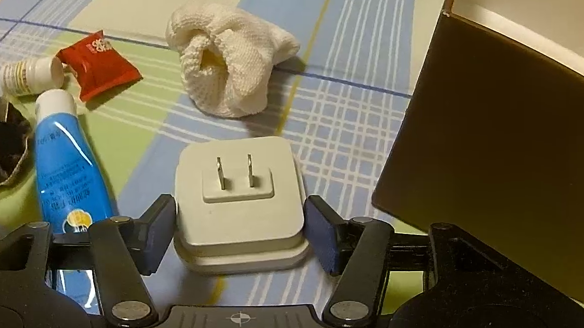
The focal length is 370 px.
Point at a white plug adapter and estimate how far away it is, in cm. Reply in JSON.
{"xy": [239, 192], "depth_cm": 14.2}
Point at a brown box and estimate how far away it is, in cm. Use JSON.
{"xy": [515, 146], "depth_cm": 10.3}
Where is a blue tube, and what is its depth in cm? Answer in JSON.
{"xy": [70, 183], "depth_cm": 18.9}
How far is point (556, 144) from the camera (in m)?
0.091
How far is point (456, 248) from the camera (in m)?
0.076
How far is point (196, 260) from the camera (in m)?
0.140
